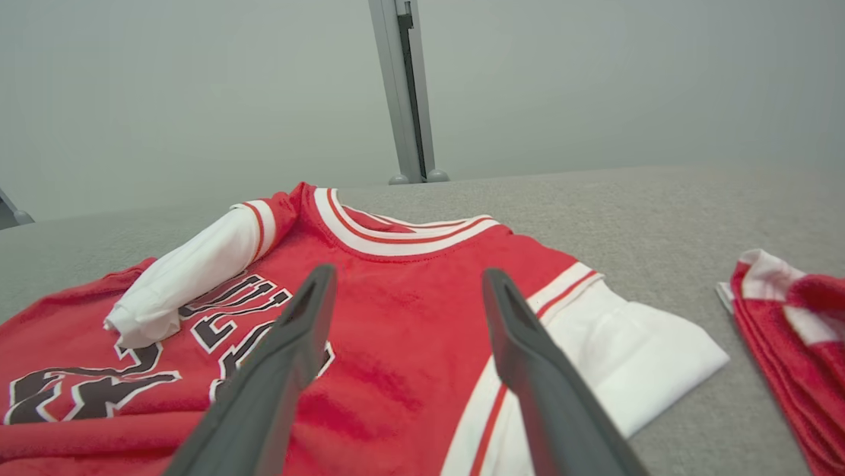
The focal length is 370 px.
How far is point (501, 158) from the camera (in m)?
0.633
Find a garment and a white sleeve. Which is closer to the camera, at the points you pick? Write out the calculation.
Garment: at (410, 457), depth ≈ 14.8 cm
White sleeve: at (214, 255), depth ≈ 24.4 cm
Comparison: 14.8 < 24.4
Answer: garment
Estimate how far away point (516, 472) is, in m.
0.139
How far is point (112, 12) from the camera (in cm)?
57.3
